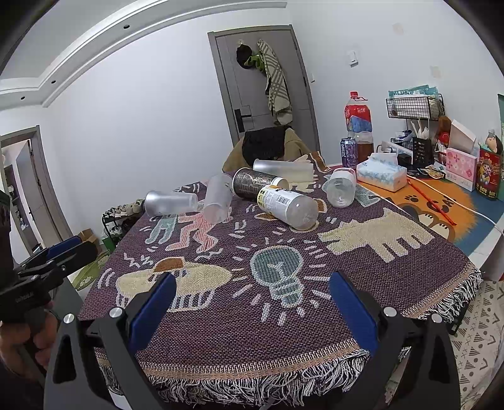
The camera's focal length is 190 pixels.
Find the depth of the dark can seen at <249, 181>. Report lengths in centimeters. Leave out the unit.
49
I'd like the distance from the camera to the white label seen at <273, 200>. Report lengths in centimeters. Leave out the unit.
38
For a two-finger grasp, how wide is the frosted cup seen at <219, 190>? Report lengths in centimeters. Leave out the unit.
6
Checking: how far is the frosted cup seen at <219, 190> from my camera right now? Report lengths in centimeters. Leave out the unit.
48
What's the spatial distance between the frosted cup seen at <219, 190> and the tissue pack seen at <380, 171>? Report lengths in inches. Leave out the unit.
17
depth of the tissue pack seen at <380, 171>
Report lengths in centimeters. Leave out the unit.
43
